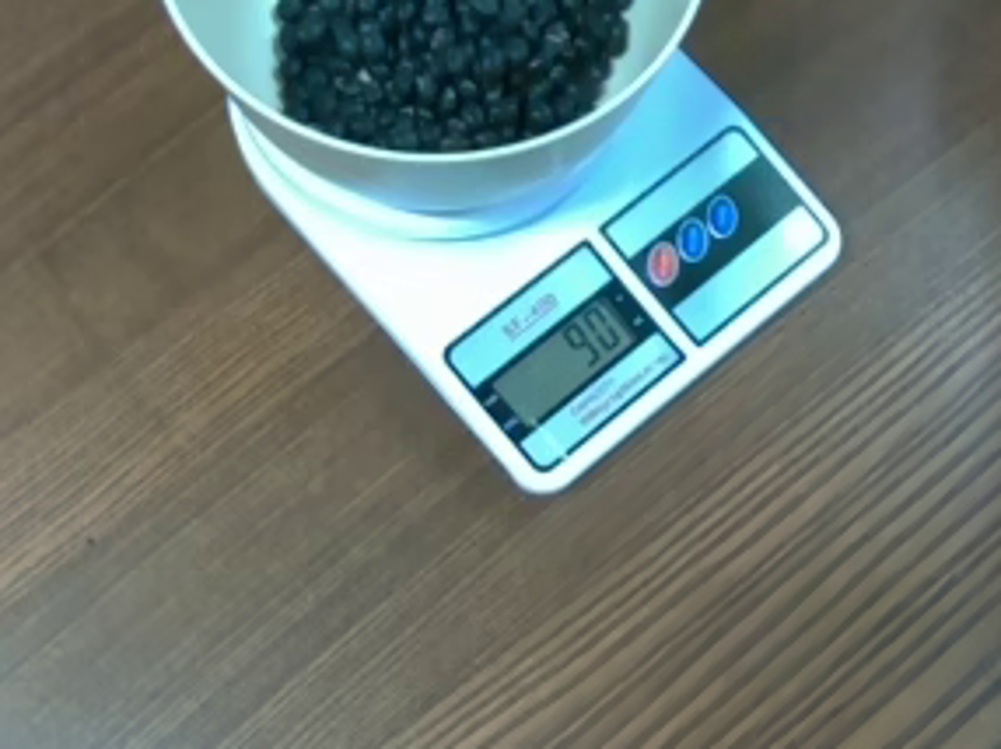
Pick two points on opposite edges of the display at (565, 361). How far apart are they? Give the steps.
Physical size ≈ 5.1 cm
Edges: (509, 408), (620, 317)
Size in the image = sqrt((620 - 509)^2 + (408 - 317)^2) = 144 px
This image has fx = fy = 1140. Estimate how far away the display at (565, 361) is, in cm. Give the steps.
Distance = focal length * physical size / size in the image = 1140 * 5.1 / 144 = 40.4 cm
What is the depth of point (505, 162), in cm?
32.8
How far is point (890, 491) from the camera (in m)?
0.409
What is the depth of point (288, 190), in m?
0.400
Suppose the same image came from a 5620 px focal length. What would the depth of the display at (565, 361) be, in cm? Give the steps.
Distance = focal length * physical size / size in the image = 5620 * 5.1 / 144 = 199.0 cm
